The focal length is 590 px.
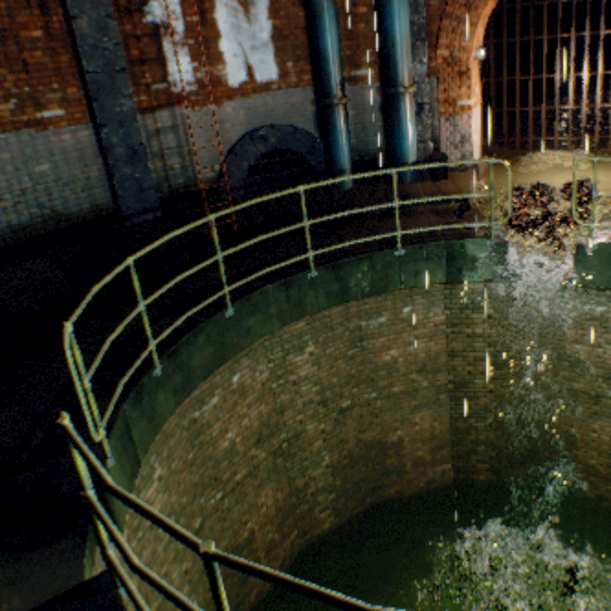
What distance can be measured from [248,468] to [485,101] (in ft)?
41.0

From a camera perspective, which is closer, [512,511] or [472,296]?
[472,296]

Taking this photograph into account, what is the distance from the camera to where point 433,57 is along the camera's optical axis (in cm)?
1082

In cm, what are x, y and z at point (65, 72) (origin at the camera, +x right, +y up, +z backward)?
(-353, 352, -906)

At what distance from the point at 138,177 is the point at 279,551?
6.56 m

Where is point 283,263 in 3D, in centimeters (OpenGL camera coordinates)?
(-26, 61, -814)

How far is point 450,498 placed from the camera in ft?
37.3

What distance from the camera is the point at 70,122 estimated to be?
9.28 meters

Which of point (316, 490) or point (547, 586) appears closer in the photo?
point (316, 490)

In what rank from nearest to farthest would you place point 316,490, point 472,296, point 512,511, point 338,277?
point 338,277
point 472,296
point 316,490
point 512,511

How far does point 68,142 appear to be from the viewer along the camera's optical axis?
9.33 m

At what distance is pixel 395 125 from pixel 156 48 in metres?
4.40

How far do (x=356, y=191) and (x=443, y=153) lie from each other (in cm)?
192

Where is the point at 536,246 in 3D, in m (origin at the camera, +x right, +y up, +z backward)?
(3.79, 0.97, -9.14)

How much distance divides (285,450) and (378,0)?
8167mm

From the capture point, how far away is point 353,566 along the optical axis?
37.2ft

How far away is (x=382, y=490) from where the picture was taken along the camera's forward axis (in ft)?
36.2

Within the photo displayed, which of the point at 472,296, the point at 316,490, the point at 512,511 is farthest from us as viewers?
the point at 512,511

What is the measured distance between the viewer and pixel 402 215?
1028cm

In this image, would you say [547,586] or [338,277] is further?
[547,586]

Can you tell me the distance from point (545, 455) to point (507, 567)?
295 cm

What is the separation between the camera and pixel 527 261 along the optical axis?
29.2 feet

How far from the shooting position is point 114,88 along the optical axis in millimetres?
9399
